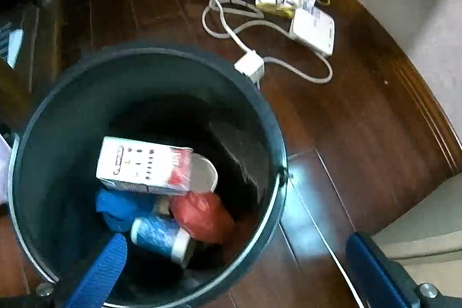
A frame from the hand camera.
If we cropped this photo down to only its right half, would the part of the dark round bin seen at (147, 67) still be in it?
no
To shove the dark round bin seen at (147, 67) toward the middle of the image, which side of it do you press on, right or left?
left
Suppose a toss meant for the red crumpled ball seen at (205, 215) hit the router seen at (312, 30) instead. Did it go wide to the right or left of the target, as seen by the camera?
right
If the photo were read like a map with north at the top, which of the router seen at (312, 30) or the blue patterned cup seen at (164, 237) would be further north?
the router
If objects were handed over in order from the top of the image to the bottom, which of the router seen at (312, 30) or the blue patterned cup seen at (164, 237) would be handed over last?
the blue patterned cup
